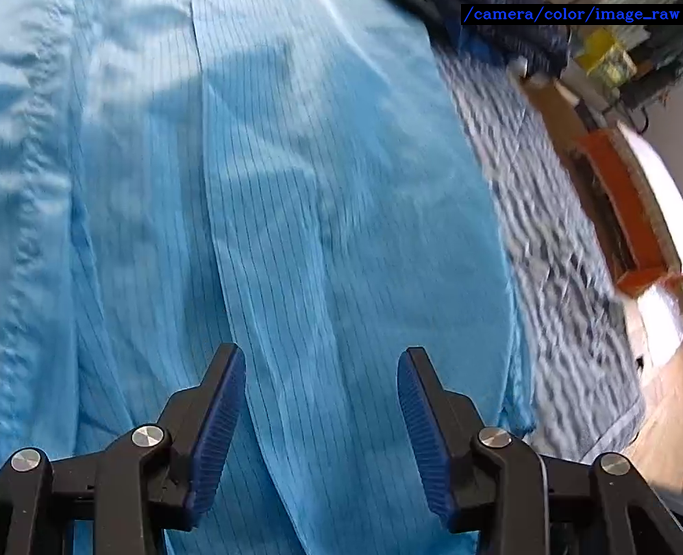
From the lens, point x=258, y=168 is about 217 mm away.
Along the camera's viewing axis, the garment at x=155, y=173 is 179 mm out.
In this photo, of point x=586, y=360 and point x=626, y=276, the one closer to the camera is point x=586, y=360.
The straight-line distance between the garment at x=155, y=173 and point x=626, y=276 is 1807 mm.
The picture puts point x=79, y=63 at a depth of 170 mm.
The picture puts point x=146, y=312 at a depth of 159 mm.
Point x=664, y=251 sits 1331 mm from the camera.
